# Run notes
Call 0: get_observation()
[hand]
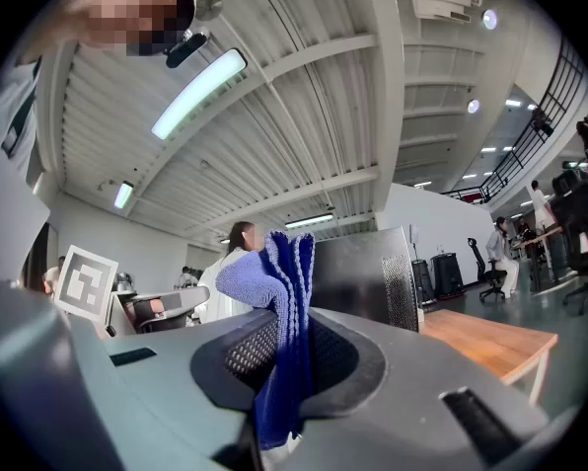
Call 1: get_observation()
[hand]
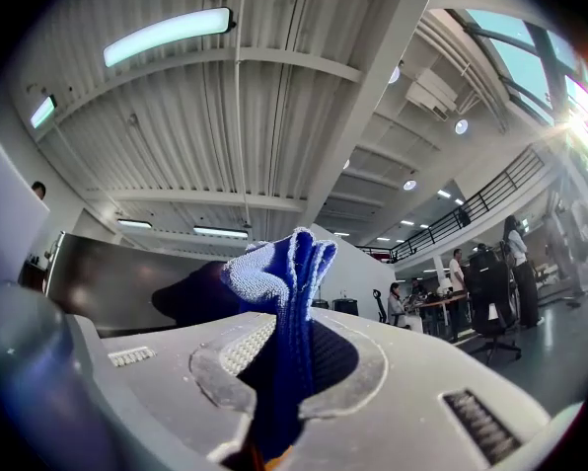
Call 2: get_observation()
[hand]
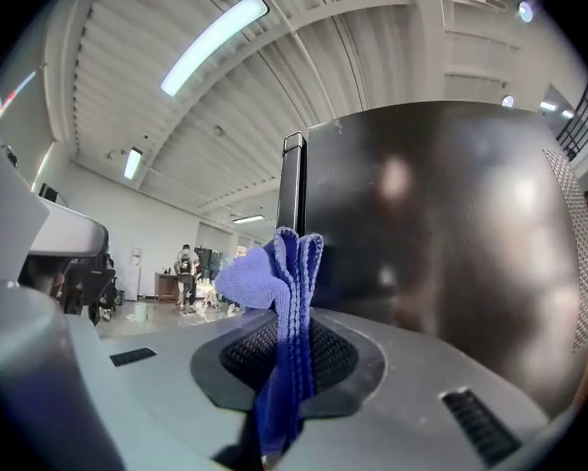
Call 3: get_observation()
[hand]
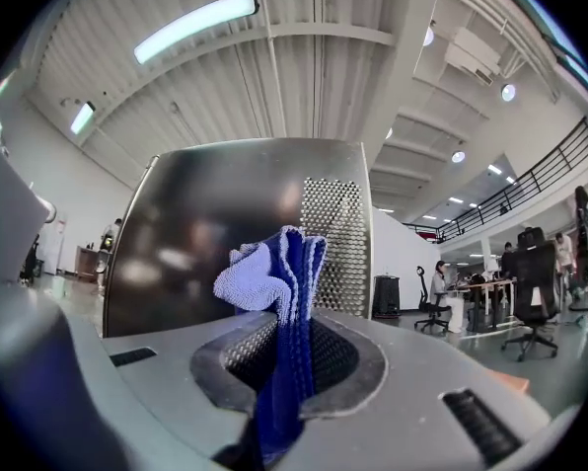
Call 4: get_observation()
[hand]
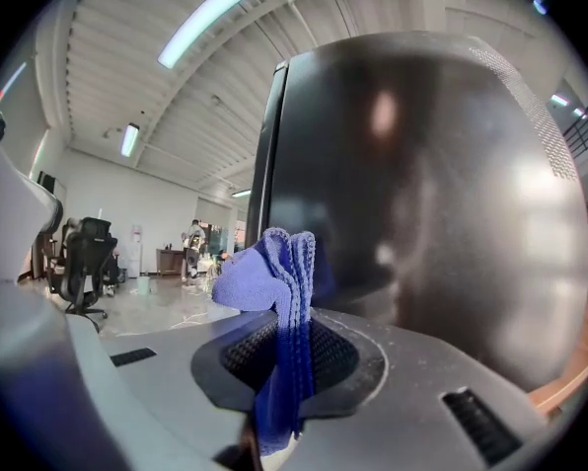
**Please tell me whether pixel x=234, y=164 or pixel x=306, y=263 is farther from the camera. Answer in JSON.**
{"estimate": "pixel x=234, y=164"}

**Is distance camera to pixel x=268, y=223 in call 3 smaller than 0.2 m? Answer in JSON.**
{"estimate": true}

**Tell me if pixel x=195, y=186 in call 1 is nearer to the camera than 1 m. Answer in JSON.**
{"estimate": false}

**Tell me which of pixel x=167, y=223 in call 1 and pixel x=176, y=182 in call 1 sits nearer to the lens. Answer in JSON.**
{"estimate": "pixel x=176, y=182 in call 1"}

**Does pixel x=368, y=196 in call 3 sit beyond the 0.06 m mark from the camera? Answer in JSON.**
{"estimate": true}

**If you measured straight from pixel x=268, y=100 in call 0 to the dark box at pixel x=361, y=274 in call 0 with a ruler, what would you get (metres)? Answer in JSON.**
{"estimate_m": 1.88}

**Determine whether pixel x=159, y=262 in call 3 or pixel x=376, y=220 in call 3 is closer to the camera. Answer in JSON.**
{"estimate": "pixel x=159, y=262 in call 3"}

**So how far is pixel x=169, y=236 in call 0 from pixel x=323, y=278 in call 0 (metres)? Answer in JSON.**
{"estimate_m": 5.13}

